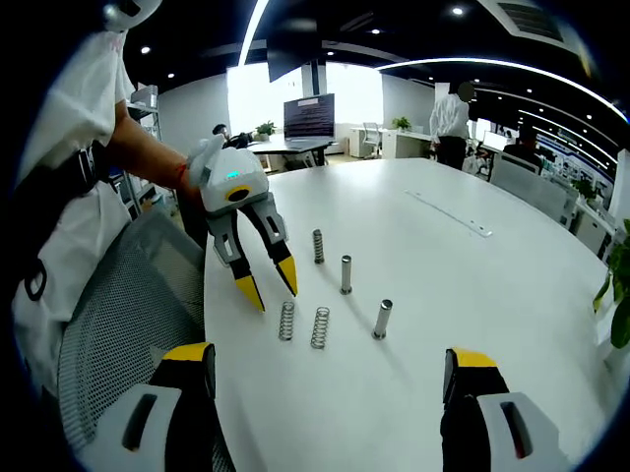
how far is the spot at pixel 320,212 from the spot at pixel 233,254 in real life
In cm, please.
Roughly 29.8 cm in a straight line.

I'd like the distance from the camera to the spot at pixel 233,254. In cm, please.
Roughly 22.6 cm.

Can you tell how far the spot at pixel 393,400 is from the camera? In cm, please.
Close to 15.9 cm.

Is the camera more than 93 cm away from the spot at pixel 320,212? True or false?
false

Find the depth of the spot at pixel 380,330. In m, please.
Depth: 0.214 m.

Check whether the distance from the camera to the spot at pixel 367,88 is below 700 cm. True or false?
true

